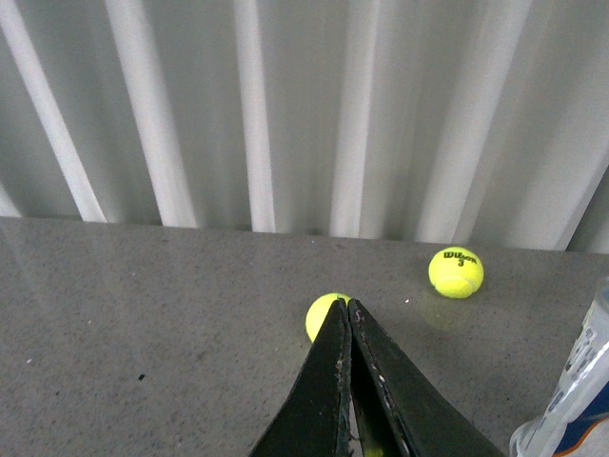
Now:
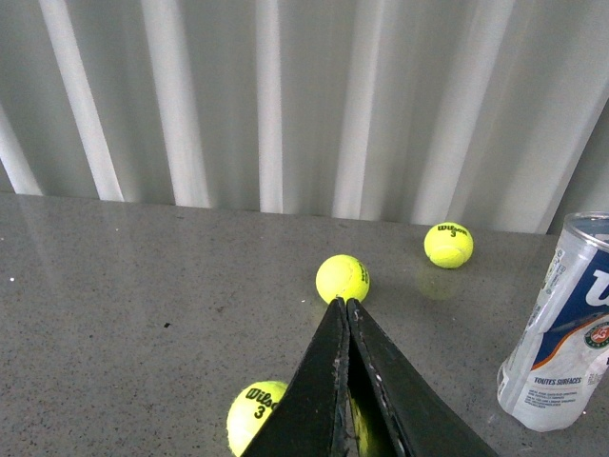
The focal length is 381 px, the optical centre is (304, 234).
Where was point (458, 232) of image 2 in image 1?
[466, 261]
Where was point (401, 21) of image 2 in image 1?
[400, 23]
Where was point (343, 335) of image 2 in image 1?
on the gripper
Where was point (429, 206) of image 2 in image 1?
[435, 222]
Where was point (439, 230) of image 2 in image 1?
[445, 258]
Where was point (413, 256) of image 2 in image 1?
[417, 283]
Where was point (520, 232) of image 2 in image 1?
[537, 249]
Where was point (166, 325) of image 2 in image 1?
[141, 377]
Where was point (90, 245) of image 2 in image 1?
[67, 276]
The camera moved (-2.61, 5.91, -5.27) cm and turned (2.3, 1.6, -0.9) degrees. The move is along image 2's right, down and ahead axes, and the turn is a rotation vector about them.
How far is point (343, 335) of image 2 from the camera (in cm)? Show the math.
In image 1: it moves with the camera, so can't triangulate
Depth ≈ 8.2 cm
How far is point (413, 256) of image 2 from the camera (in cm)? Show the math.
In image 1: (417, 283)
Lens distortion: small
With the camera's turn undone = (417, 283) rotated by (-2.3, -1.6, 0.9) degrees = (405, 300)
Shift in y = 300 - 256 = 44 px
Pixels from centre = 300 - 234 = 66 px
Depth = (focal length * move down - pixels from centre * move ahead) / shift = (381 * 5.91 - 66 * (-5.27)) / 44 = (2251.71 - (-347.82)) / 44 = 2599.53 / 44 = 59.1 cm
